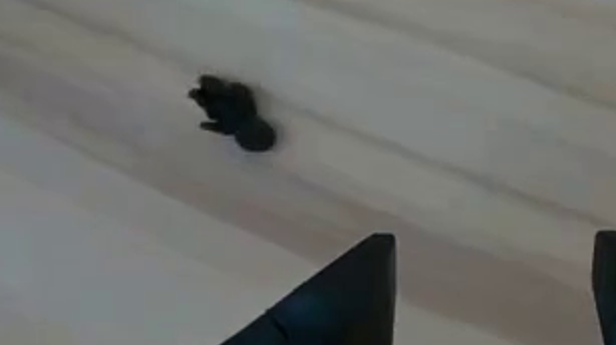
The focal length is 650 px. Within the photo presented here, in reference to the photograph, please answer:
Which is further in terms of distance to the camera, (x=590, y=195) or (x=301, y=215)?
(x=301, y=215)

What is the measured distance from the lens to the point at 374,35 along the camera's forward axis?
0.746 ft

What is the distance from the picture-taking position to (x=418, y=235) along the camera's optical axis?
0.226m

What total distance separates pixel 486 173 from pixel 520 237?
2.4 centimetres

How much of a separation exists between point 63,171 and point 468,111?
169mm

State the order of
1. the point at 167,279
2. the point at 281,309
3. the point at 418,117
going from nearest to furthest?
the point at 281,309 < the point at 418,117 < the point at 167,279

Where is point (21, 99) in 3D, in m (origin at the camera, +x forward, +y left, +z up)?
(0.294, 0.115, 0.031)

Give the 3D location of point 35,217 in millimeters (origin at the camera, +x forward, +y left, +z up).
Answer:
(296, 109, -18)

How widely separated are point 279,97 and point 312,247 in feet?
0.184

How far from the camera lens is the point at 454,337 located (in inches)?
8.80

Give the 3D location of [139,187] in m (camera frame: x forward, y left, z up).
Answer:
(0.273, 0.064, -0.005)

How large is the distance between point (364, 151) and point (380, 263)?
0.470 feet

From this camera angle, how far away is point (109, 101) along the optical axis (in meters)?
0.276

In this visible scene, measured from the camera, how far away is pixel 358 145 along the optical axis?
233 mm

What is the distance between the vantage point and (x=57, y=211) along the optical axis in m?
0.291

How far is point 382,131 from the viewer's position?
0.229m

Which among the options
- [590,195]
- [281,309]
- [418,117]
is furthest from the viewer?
[418,117]

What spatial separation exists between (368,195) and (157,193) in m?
0.087

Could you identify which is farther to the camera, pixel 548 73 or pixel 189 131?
pixel 189 131

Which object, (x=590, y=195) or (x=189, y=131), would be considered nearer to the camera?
(x=590, y=195)

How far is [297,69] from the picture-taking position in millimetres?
241

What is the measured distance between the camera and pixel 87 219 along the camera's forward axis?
0.285m

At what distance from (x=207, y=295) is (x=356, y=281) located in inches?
7.38
